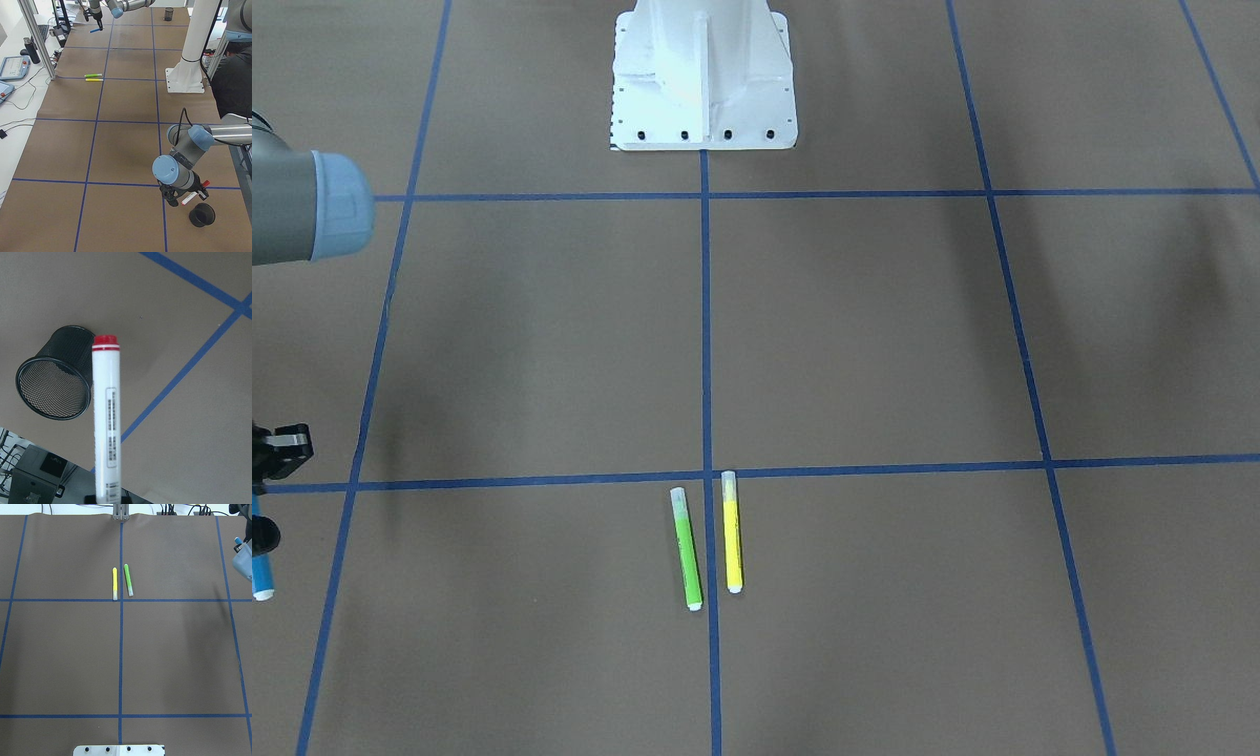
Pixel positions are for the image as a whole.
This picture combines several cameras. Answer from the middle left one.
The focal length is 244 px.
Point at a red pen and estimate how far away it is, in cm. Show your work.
Position in the image: (107, 420)
Endpoints: (94, 420), (120, 419)
Apparent span = sqrt((120 - 94)**2 + (420 - 419)**2) = 26 px
Actual span ~ 1.3 cm
Distance from the camera = focal length * actual span / apparent span = 244 * 1.3 / 26 = 12.2 cm
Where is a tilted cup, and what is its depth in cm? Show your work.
Position in the image: (56, 380)
Endpoints: (52, 419), (56, 330)
Apparent span = sqrt((56 - 52)**2 + (419 - 330)**2) = 89 px
Actual span ~ 12.1 cm
Distance from the camera = focal length * actual span / apparent span = 244 * 12.1 / 89 = 33.2 cm
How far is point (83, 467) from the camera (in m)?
0.51
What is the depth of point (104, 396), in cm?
12.0
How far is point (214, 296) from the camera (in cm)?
28.0
